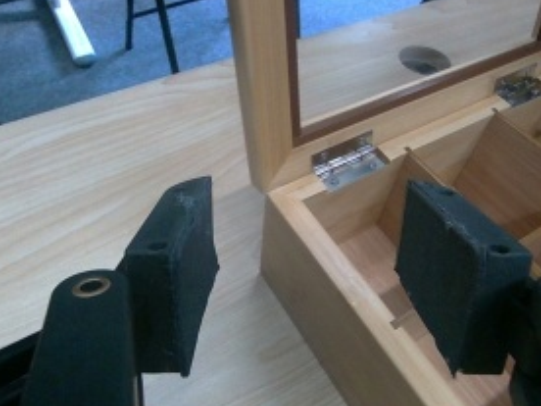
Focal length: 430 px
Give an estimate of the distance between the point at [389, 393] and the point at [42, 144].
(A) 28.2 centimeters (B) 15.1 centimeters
A

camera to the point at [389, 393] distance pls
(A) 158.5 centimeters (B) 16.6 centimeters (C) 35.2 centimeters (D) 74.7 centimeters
B

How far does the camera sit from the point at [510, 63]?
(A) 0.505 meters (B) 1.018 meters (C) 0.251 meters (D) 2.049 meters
C

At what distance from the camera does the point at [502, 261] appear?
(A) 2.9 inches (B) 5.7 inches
A

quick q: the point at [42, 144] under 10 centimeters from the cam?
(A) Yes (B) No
B

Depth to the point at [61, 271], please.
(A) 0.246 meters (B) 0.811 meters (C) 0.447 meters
A

